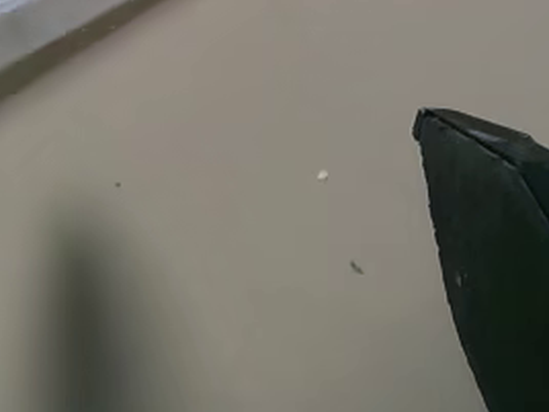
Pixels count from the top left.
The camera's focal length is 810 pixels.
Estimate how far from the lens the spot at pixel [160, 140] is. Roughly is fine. Roughly 15 cm from the viewpoint.
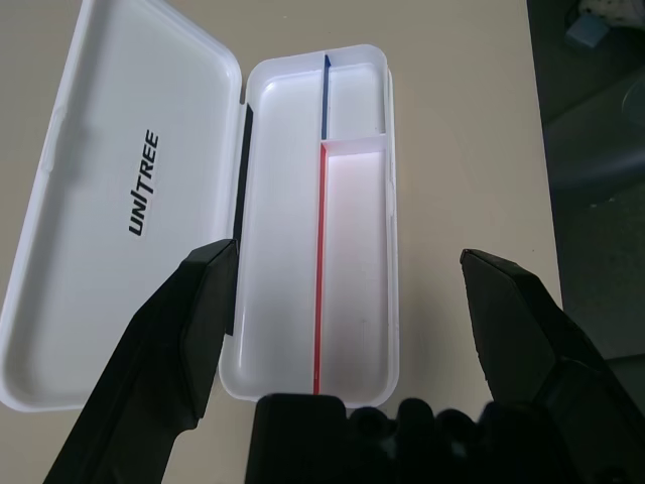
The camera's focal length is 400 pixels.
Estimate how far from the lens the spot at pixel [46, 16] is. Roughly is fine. Roughly 34 cm from the viewpoint.
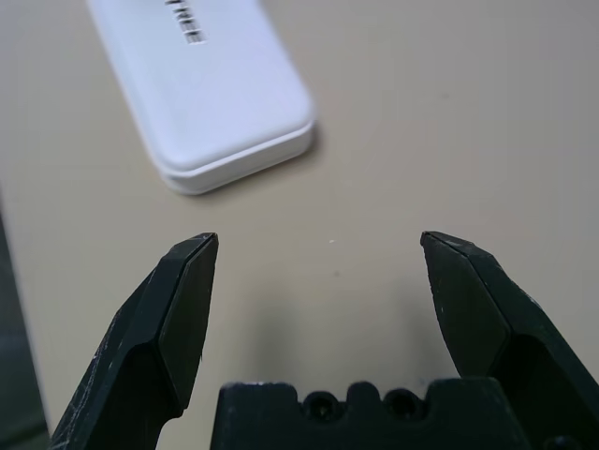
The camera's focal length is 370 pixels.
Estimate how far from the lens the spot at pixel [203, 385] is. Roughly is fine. Roughly 17 cm from the viewpoint.
